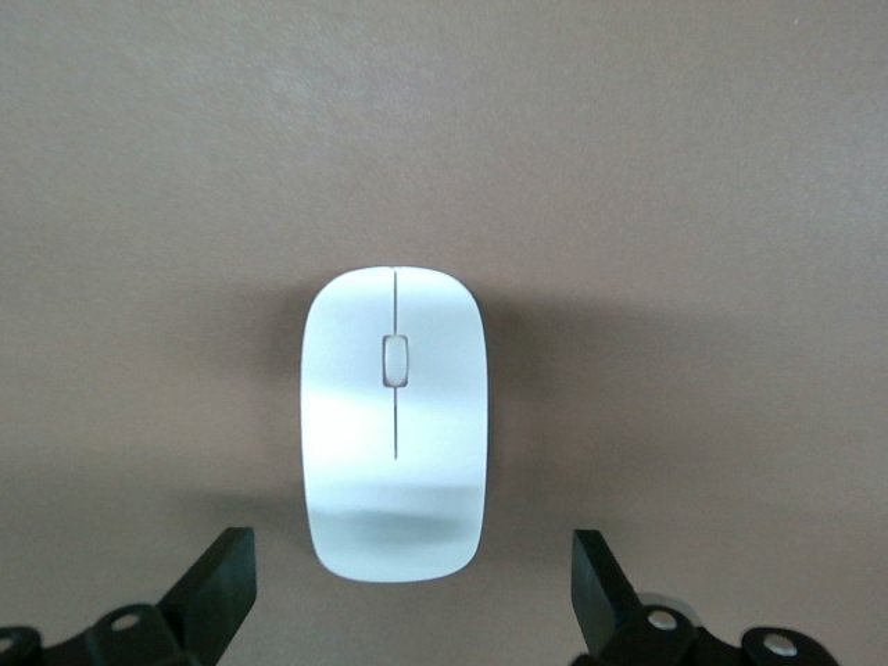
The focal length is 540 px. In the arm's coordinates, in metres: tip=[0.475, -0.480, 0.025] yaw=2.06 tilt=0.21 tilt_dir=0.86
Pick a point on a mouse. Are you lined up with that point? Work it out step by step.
Mouse: at (393, 373)
Spot straight below the gripper: (413, 514)
Gap right in the picture: about -0.004 m
Gap up in the picture: about 0.050 m
Picture right, in the arm's axes = (cos(yaw), sin(yaw)) = (cos(2.06), sin(2.06)) = (-0.470, 0.883)
Picture up, in the arm's axes = (-sin(yaw), cos(yaw)) = (-0.883, -0.470)
Move = gap right * picture right + gap up * picture up = -0.004 * (-0.470, 0.883) + 0.050 * (-0.883, -0.470) = (-0.042, -0.027) m
Target = tip + move = (0.475, -0.480) + (-0.042, -0.027) = (0.433, -0.507) m
Distance to move = sqrt((-0.042)^2 + (-0.027)^2) = 0.050 m
Lined up (within 0.02 m)? 0.050 >= 0.02, so no
